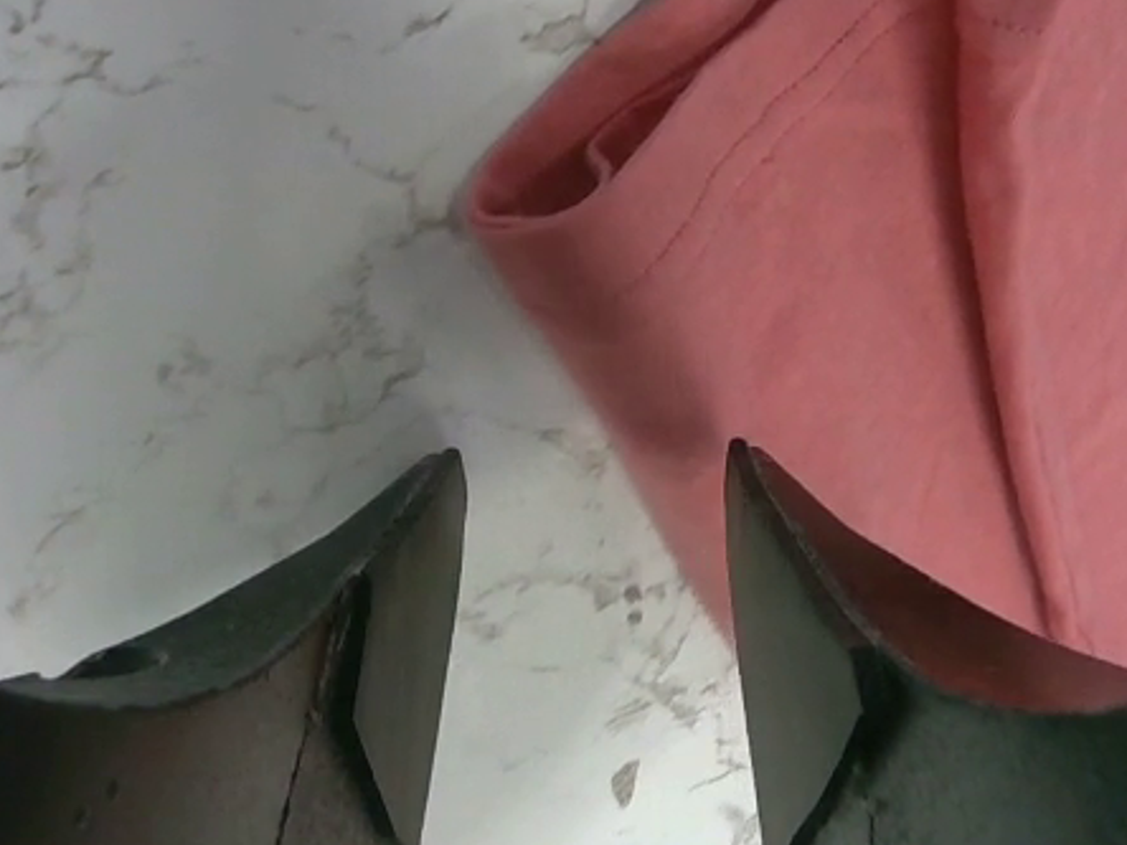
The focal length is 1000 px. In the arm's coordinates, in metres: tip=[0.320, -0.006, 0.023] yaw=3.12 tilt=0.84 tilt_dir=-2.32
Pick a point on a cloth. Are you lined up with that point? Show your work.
Cloth: pixel (958, 204)
Going straight down, the gripper lands at: (531, 448)
Error right in the picture: about 0.103 m
Error up in the picture: about 0.031 m
Picture right, in the arm's axes = (cos(yaw), sin(yaw)) = (cos(3.12), sin(3.12)) = (-1.000, 0.022)
Picture up, in the arm's axes = (-sin(yaw), cos(yaw)) = (-0.022, -1.000)
Move = error right * picture right + error up * picture up = 0.103 * (-1.000, 0.022) + 0.031 * (-0.022, -1.000) = (-0.104, -0.029) m
New position = tip + move = (0.320, -0.006) + (-0.104, -0.029) = (0.216, -0.035) m
Distance to move = sqrt((-0.104)^2 + (-0.029)^2) = 0.108 m
Lined up (within 0.02 m)? 0.108 >= 0.02, so no
